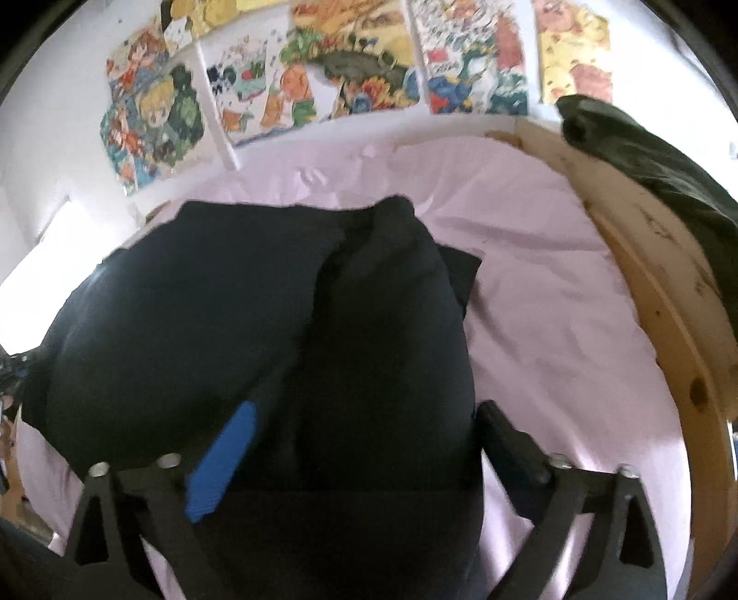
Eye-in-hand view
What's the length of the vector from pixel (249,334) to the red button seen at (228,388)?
There isn't a red button in this view.
Tell me the distance between pixel (509,528) and pixel (168,114).
Somewhere around 1067 mm.
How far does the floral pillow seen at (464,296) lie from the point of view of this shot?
I don't see a floral pillow.
Range to the pink sheet seen at (544,296)?
Approximately 227 mm.
If I'm looking through this camera, how far away is pixel (198,193)?
That's 568 mm.
